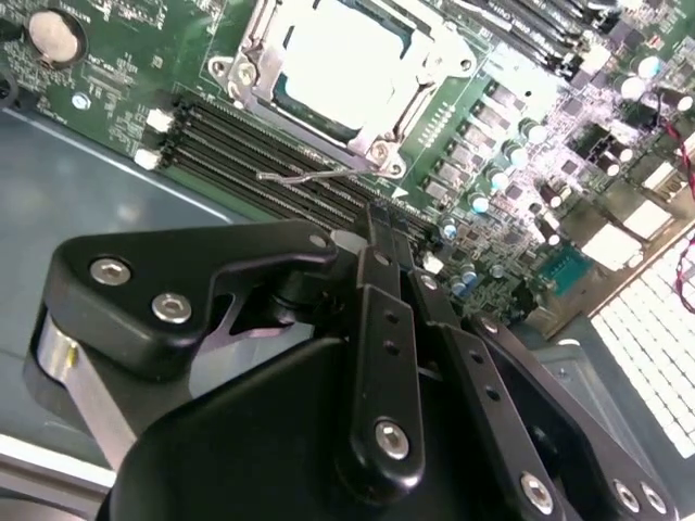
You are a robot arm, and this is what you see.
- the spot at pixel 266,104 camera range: 20cm
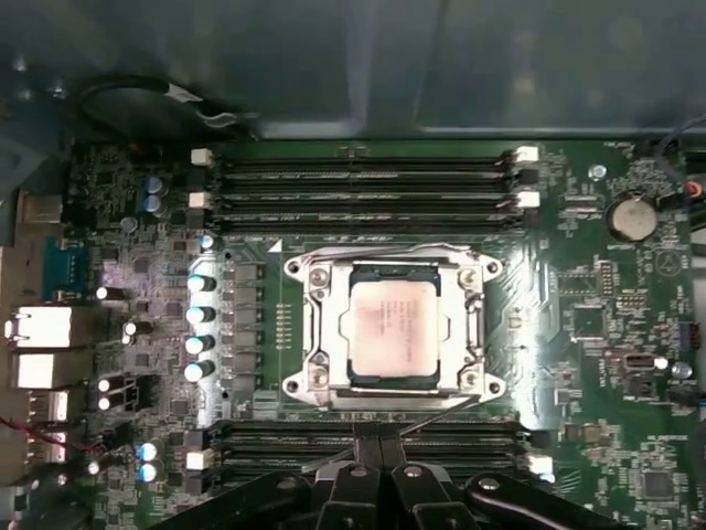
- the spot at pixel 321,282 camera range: 20cm
